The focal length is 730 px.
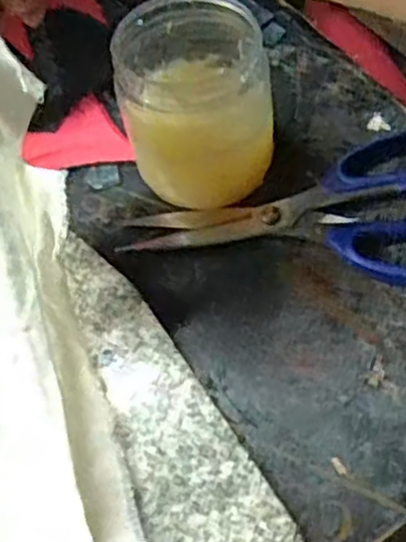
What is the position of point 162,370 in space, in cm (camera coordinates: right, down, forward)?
(-1.8, 4.4, 32.6)

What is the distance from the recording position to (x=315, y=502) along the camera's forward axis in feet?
0.99

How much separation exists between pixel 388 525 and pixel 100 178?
0.801ft

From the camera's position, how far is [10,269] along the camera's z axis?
0.30 metres

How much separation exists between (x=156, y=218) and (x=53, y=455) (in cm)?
15.7

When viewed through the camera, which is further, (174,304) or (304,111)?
(304,111)

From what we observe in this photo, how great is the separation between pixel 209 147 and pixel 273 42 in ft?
0.45

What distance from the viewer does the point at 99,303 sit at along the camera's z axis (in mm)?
352

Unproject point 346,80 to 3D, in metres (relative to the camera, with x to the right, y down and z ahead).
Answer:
(0.086, -0.114, 0.437)

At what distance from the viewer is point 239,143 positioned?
1.195ft

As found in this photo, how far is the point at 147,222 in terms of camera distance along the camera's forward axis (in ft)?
1.30

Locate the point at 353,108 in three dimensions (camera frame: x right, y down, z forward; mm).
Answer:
(88, -95, 425)

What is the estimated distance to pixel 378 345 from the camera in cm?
33.5

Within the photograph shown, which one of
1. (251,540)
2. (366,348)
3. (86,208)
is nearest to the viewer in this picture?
(251,540)

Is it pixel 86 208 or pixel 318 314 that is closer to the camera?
pixel 318 314

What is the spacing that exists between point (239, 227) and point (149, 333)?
0.08m

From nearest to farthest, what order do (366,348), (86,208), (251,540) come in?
(251,540), (366,348), (86,208)

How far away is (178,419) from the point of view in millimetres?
311

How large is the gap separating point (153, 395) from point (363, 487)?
98 millimetres

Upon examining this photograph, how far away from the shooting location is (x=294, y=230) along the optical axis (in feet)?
1.23

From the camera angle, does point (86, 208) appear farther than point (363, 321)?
Yes

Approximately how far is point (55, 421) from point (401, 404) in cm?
14.8

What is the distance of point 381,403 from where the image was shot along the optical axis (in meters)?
0.32
